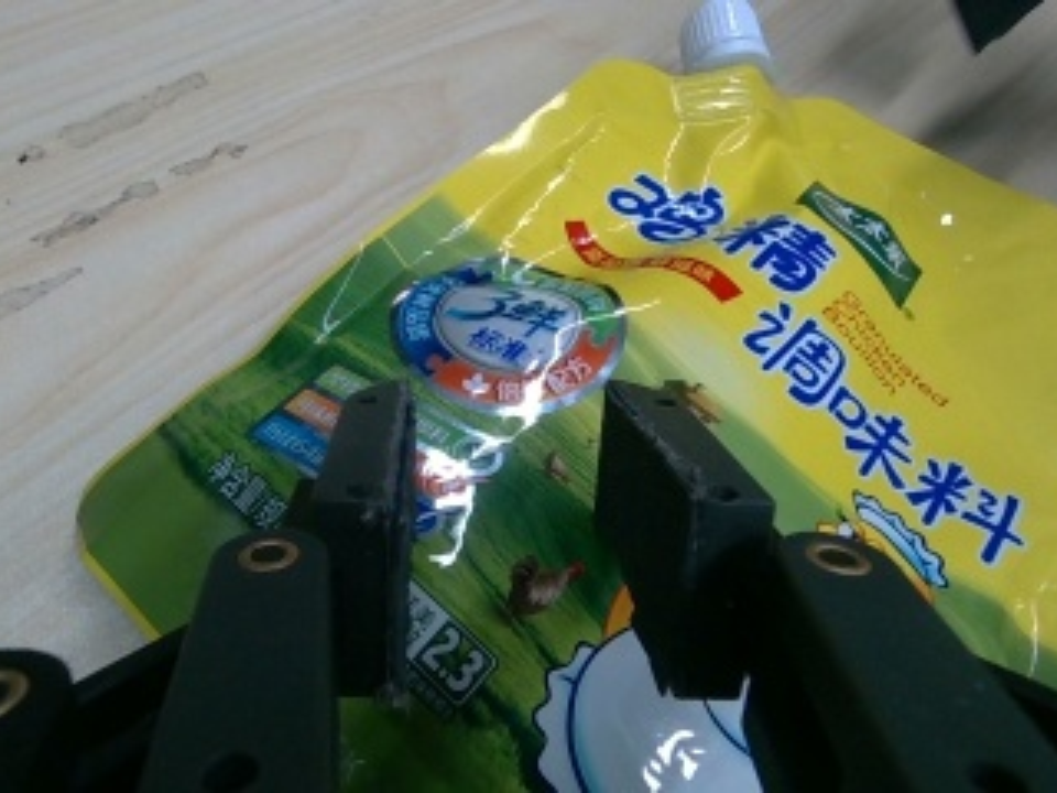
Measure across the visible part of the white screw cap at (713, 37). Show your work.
Actual size ≈ 1.9 cm
Endpoints: (682, 37), (761, 37)
Size in pixels = 761 − 682 = 79 px
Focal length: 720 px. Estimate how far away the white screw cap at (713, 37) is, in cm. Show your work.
Depth = focal length × actual size ÷ size in pixels = 720 × 1.9 ÷ 79 = 17.3 cm
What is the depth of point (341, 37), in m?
0.20
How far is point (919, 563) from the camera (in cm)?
10.7
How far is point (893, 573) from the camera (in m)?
0.06
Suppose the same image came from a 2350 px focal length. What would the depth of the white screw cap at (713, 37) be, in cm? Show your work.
Depth = focal length × actual size ÷ size in pixels = 2350 × 1.9 ÷ 79 = 56.5 cm
